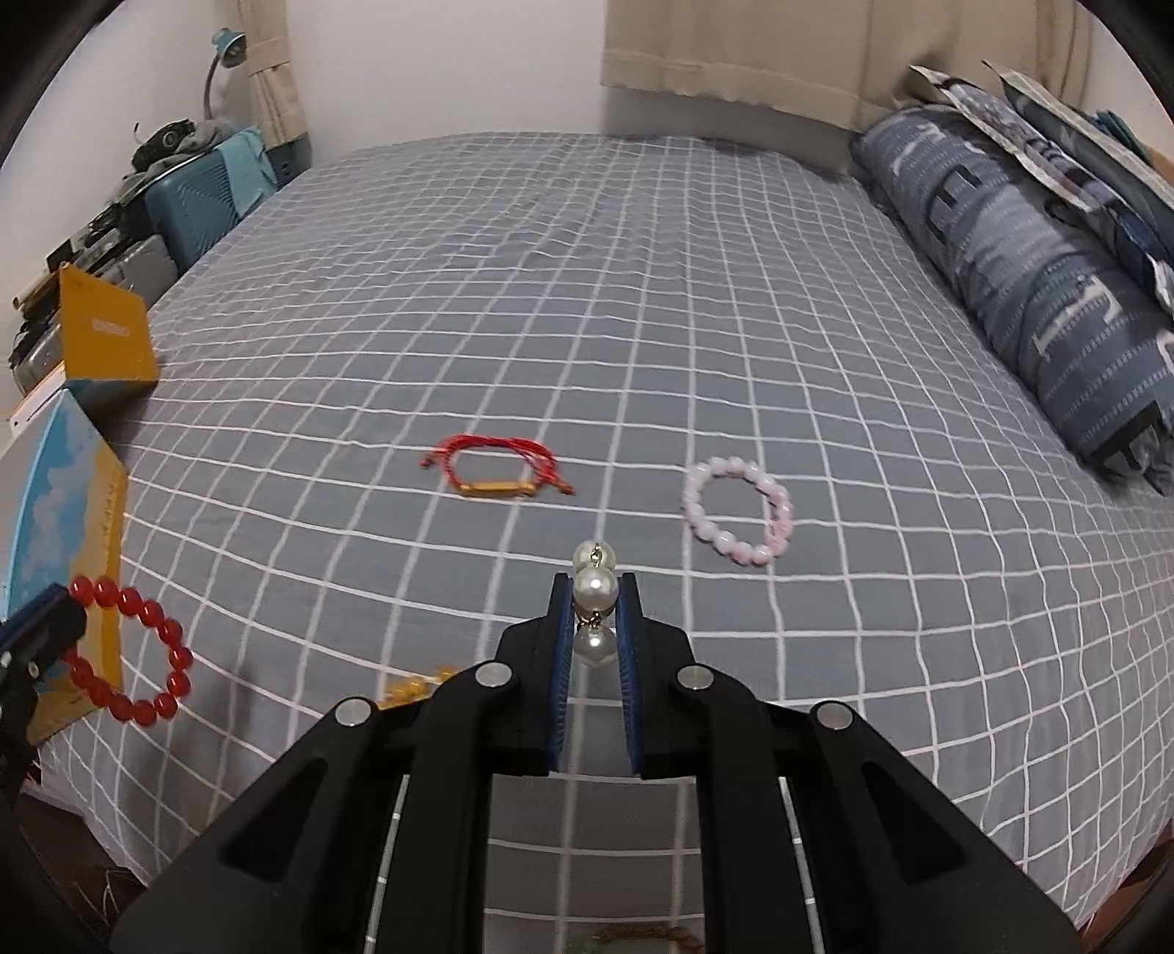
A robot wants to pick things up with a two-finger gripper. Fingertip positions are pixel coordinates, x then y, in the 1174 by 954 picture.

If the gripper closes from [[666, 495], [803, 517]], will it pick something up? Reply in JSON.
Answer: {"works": true}

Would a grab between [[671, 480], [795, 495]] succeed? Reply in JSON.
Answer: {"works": true}

